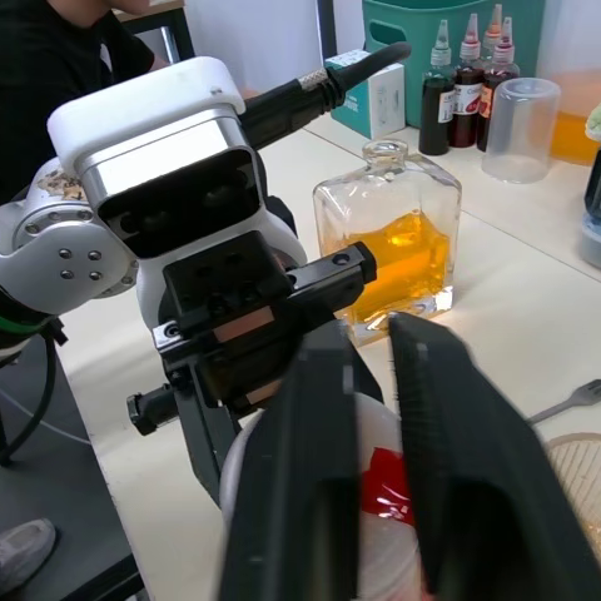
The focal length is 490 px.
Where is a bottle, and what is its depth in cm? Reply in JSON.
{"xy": [437, 88], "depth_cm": 54.5}
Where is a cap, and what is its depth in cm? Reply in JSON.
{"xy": [442, 55], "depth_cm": 53.3}
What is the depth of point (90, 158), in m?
0.11
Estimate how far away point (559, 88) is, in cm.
48.7
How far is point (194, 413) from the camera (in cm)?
13.9
